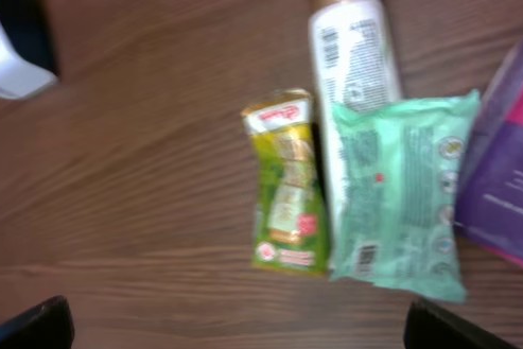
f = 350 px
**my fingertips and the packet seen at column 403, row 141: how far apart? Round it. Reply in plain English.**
The distance from the fingertips to the packet seen at column 403, row 141 is 0.16 m.

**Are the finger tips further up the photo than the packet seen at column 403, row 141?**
No.

